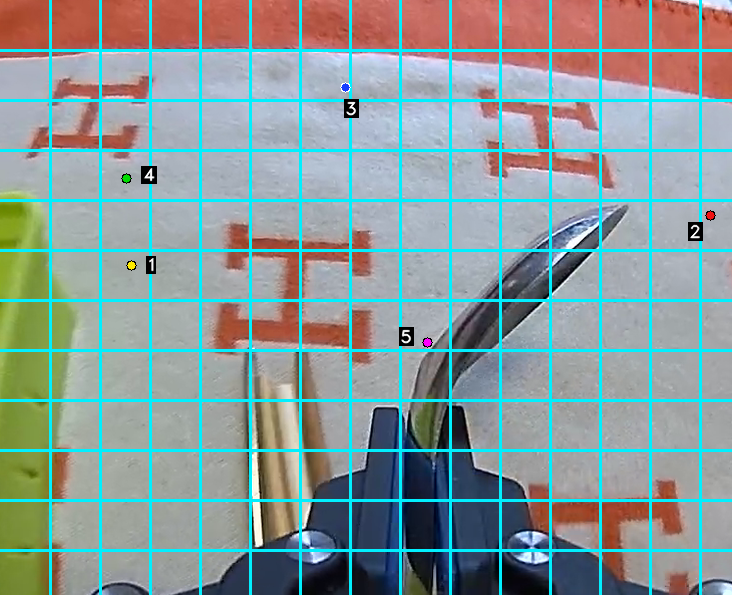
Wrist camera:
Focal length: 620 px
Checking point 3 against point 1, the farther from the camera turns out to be point 3.
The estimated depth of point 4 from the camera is 0.21 metres.
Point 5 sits 0.18 metres from the camera.
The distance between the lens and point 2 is 0.21 metres.
